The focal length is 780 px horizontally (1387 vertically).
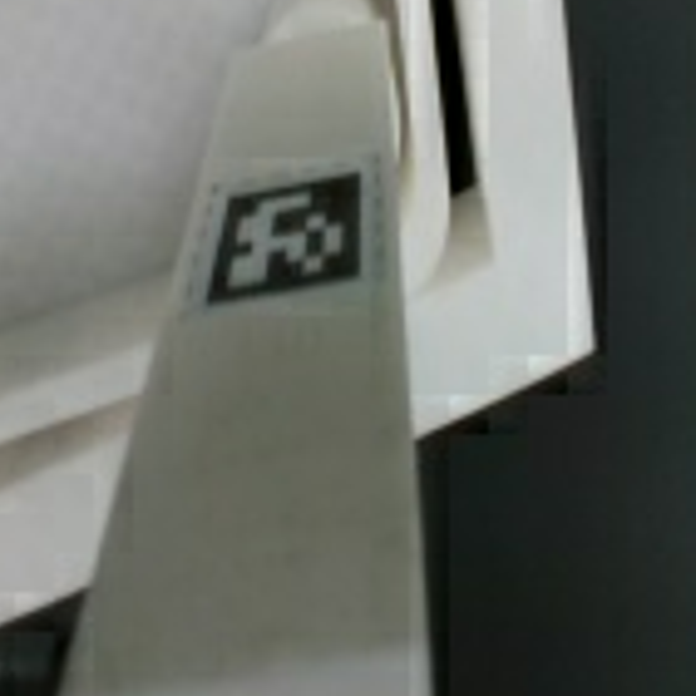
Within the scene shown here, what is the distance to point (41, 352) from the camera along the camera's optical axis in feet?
0.66

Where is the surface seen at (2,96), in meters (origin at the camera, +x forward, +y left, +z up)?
(0.199, 0.087, 0.036)

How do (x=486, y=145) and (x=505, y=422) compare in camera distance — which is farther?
(x=505, y=422)

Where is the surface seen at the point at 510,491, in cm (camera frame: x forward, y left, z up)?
(22.9, -4.8, -2.4)

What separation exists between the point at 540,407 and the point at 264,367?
0.468 ft

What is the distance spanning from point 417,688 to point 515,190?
0.11 metres

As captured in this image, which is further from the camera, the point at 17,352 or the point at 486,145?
the point at 17,352

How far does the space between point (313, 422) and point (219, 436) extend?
0.01 metres

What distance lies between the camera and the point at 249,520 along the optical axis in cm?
8.1

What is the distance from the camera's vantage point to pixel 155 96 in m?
0.20

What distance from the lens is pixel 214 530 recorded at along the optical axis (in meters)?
0.08

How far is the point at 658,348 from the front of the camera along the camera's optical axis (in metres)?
0.22

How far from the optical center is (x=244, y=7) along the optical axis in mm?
193

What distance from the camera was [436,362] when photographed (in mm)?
185

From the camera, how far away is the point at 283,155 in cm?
12.9

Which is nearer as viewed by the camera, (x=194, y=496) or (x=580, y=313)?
(x=194, y=496)

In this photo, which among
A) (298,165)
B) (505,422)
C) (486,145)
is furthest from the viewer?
(505,422)

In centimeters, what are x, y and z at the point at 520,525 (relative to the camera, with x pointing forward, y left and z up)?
(23.1, -5.2, -3.0)

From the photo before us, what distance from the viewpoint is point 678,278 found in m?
0.21

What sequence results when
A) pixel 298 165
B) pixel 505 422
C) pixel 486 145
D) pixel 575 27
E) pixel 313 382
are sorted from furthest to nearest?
pixel 505 422, pixel 575 27, pixel 486 145, pixel 298 165, pixel 313 382

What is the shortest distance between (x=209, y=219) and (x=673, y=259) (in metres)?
0.14

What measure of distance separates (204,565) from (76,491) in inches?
5.03

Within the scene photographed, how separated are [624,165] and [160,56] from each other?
121 millimetres
